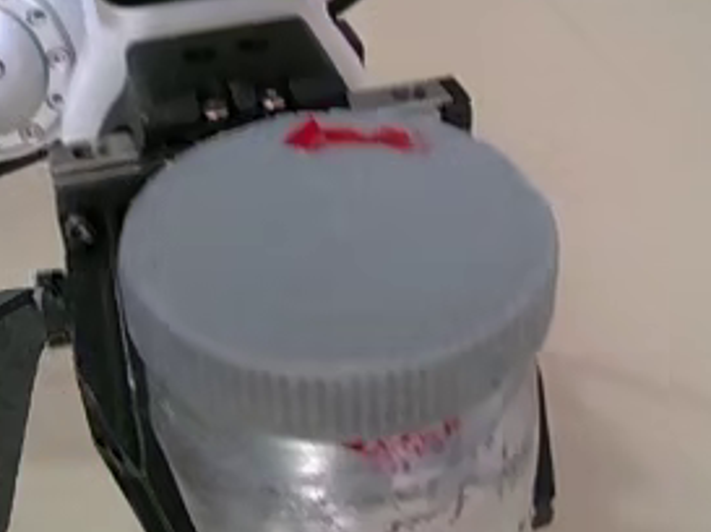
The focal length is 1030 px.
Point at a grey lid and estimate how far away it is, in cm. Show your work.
Position in the image: (339, 277)
Edges: (121, 276), (556, 276)
Apparent size = 556 − 121 = 435 px
True size ≈ 4.5 cm
Distance = focal length × true size / apparent size = 1030 × 4.5 / 435 = 10.7 cm
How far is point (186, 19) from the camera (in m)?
0.187
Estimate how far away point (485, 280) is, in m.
0.105
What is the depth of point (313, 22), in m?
0.198
